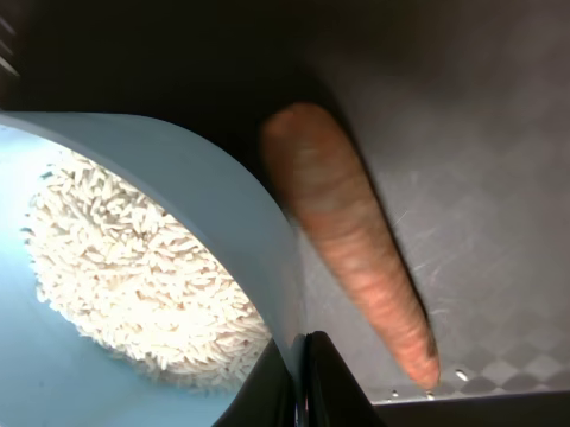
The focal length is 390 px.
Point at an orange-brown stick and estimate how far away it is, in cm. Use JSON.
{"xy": [315, 170], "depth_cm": 11.0}
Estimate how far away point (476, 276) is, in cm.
14.3
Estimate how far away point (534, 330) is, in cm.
15.0
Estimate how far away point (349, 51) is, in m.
0.115
